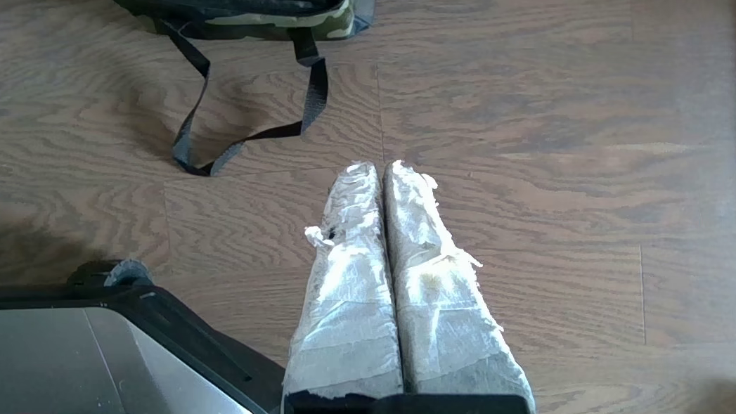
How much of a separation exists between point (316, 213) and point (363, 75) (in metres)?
0.19

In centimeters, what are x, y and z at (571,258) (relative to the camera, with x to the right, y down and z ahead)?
(26.0, 6.6, 59.8)

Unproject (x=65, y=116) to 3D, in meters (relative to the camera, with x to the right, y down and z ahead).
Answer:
(-0.416, -0.124, 0.601)

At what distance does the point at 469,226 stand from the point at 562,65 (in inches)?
9.19

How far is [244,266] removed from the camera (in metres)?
0.60

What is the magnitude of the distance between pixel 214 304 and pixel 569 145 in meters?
0.51

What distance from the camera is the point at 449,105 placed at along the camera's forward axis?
0.59 metres

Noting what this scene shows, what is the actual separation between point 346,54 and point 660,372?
580 millimetres

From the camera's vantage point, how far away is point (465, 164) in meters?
0.59

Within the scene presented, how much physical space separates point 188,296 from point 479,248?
1.285 feet

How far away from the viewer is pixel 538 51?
1.923 ft

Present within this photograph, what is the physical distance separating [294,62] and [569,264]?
1.447 ft

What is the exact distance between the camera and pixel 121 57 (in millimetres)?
596

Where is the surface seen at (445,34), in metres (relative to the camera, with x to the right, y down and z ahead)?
(0.099, -0.219, 0.587)

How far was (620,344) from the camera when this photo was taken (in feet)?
1.99

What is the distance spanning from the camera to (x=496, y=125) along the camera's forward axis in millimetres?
591

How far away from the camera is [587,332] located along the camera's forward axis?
0.60 metres

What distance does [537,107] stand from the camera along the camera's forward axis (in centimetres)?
59.0
